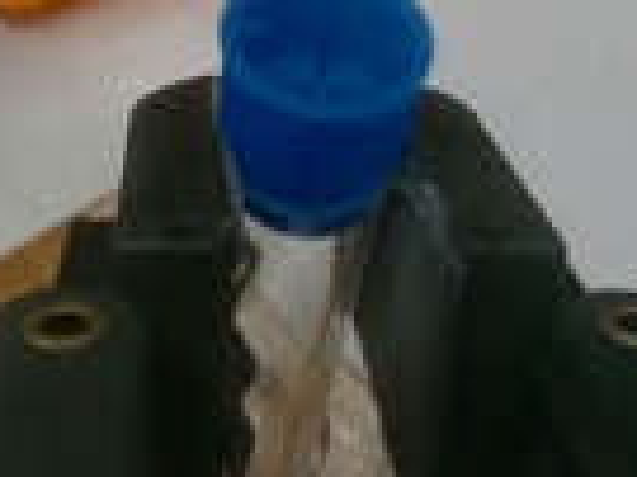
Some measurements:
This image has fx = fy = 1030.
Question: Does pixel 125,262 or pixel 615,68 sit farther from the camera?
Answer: pixel 615,68

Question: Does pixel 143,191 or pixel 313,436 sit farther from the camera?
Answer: pixel 313,436

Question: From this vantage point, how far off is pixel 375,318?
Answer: 9.2 centimetres

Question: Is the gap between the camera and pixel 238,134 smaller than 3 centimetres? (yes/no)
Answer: no

